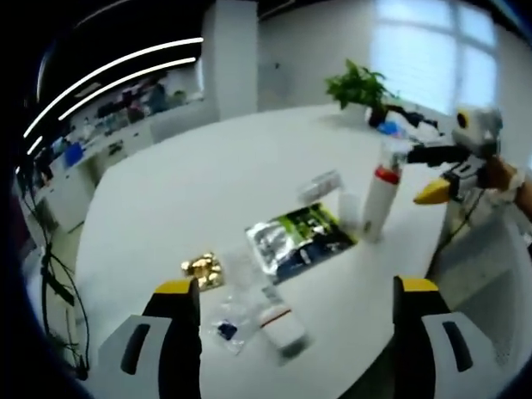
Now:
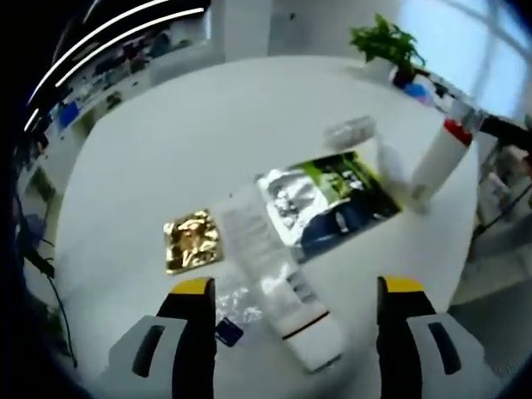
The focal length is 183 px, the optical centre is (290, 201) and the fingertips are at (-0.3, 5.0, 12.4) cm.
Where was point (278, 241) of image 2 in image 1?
[260, 270]
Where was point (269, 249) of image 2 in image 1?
[254, 276]
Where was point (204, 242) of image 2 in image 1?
[211, 274]
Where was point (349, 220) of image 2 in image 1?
[311, 255]
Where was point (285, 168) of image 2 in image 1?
[266, 221]
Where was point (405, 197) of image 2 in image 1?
[358, 232]
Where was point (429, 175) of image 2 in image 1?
[373, 213]
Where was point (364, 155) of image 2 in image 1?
[328, 203]
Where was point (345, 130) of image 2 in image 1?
[313, 187]
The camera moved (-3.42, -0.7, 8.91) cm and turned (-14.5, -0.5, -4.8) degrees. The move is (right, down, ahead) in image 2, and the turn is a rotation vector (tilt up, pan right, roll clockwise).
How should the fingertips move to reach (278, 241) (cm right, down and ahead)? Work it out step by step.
Same point in image 1: (260, 270)
Lens distortion: too large to triangulate
Depth ≈ 15.8 cm
Right of the camera = (x - centre x) * depth / focal length = (278 - 290) * 15.8 / 183 = -1.0 cm
Down from the camera = (y - centre y) * depth / focal length = (241 - 201) * 15.8 / 183 = 3.5 cm
Offset = (right, down, depth) - fingertips = (-1.0, 3.5, 15.8) - (-0.3, 5.0, 12.4) = (-0.7, -1.5, 3.4) cm
Between the fingers? no
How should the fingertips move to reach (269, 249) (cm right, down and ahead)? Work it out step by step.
Same point in image 1: (254, 276)
Lens distortion: too large to triangulate
Depth ≈ 14.6 cm
Right of the camera ≈ -1.8 cm
Down from the camera ≈ 4.0 cm
Offset = (right, down, depth) - fingertips = (-1.8, 4.0, 14.6) - (-0.3, 5.0, 12.4) = (-1.5, -1.0, 2.2) cm
Between the fingers? no
